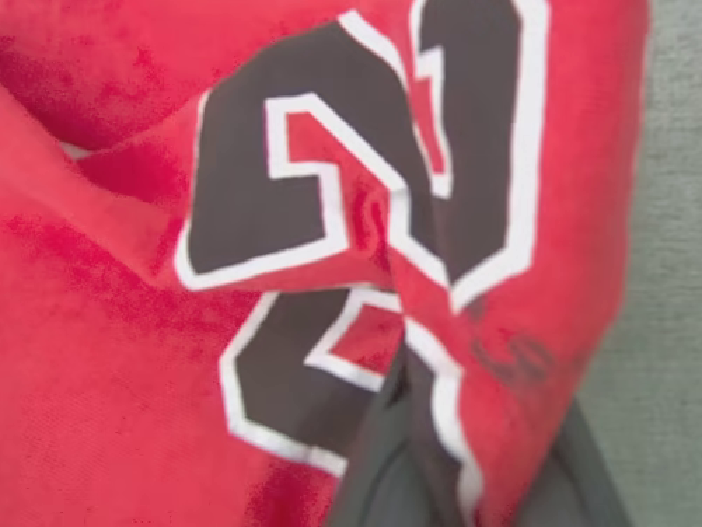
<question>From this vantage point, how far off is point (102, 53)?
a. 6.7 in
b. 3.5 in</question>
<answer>a</answer>
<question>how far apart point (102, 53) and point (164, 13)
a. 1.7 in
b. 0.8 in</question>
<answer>b</answer>
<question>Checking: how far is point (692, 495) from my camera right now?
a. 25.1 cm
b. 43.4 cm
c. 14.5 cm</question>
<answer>c</answer>
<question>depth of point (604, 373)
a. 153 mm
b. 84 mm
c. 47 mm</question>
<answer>a</answer>
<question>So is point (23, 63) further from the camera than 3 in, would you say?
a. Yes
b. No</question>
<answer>a</answer>
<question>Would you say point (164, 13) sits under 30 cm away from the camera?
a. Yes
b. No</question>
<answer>a</answer>
